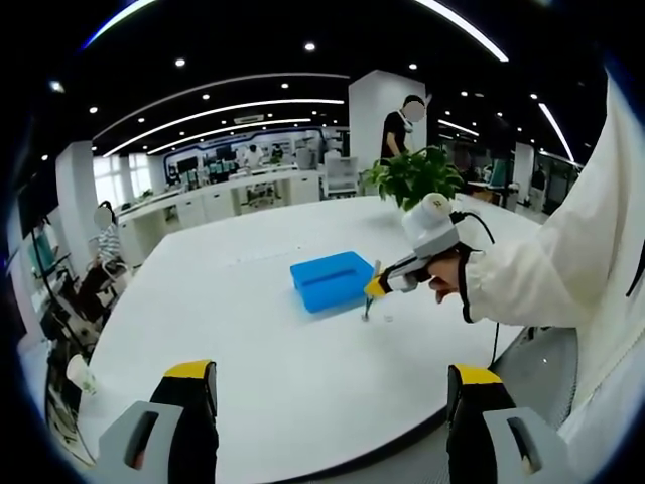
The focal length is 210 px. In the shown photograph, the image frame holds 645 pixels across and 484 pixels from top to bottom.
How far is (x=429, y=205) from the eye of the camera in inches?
9.25

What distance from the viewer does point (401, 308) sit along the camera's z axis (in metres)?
0.42

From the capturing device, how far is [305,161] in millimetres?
3095

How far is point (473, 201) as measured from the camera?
4.403 ft

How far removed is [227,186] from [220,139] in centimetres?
348.6

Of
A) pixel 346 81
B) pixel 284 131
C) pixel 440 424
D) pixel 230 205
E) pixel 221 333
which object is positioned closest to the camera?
pixel 440 424

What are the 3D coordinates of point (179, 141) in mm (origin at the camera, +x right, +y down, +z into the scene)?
(-4284, -3324, 4006)

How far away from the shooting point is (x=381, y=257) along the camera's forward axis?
607 mm

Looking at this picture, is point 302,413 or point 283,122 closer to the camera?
point 302,413

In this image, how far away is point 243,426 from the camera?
0.685 feet

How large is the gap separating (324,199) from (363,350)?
2.75 m

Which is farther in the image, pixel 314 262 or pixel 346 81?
pixel 346 81

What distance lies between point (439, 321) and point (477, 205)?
128.3 cm

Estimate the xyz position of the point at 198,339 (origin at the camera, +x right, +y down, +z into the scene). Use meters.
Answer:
(-0.274, 0.155, 0.343)

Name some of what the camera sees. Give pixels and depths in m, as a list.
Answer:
- potted plant (408, 176): 0.649 m

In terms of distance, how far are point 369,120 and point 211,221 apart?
274.5cm

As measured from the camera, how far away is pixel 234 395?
0.25 meters

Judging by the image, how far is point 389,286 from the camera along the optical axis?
12.55 inches
